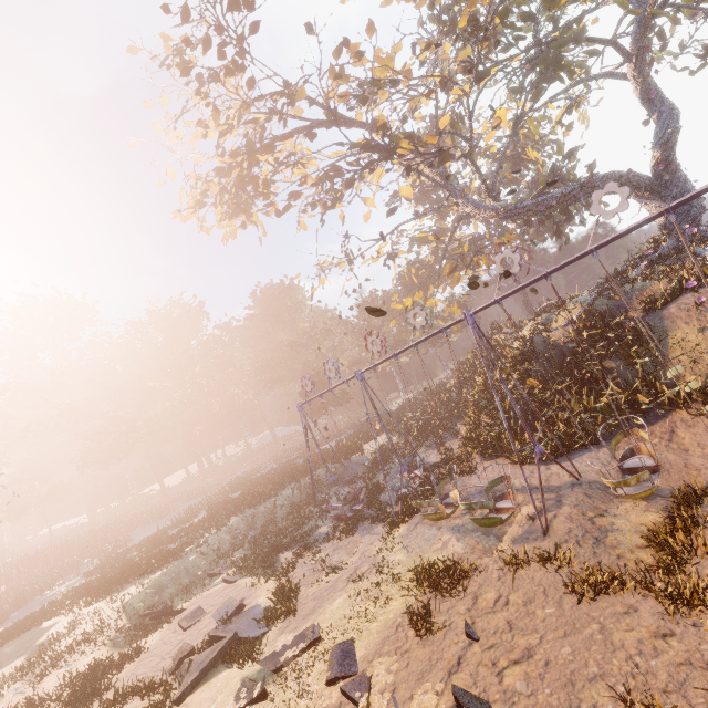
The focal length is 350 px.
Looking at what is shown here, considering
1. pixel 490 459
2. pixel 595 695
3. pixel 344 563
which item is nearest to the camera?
pixel 595 695

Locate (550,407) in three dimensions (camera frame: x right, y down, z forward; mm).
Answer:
(8329, 2276, 15016)

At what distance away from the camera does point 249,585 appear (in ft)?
47.5

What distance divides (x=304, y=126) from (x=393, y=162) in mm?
5936

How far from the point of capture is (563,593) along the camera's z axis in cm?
691

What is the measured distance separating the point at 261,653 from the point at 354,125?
24.6 m

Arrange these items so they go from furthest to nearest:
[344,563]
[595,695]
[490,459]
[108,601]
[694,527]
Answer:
[108,601] → [490,459] → [344,563] → [694,527] → [595,695]

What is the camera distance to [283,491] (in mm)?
26062

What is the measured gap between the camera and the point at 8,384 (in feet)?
163

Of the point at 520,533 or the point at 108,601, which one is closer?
the point at 520,533

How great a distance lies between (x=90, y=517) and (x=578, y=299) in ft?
252

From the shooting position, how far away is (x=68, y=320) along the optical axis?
62469mm

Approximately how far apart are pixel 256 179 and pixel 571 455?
2109cm

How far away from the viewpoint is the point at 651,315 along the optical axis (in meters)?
14.8

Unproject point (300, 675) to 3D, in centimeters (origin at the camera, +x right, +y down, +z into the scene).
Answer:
(-126, 752, 828)

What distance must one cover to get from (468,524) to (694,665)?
6.94 metres

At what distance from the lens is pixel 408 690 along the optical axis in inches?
261

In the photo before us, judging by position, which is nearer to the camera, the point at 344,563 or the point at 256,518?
the point at 344,563

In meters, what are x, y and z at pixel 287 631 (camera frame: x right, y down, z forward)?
(-1.95, 8.09, 10.34)

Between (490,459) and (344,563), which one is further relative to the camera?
(490,459)

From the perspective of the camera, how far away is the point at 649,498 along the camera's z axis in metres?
9.46

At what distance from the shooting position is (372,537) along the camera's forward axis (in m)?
14.2

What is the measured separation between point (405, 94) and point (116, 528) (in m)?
60.1
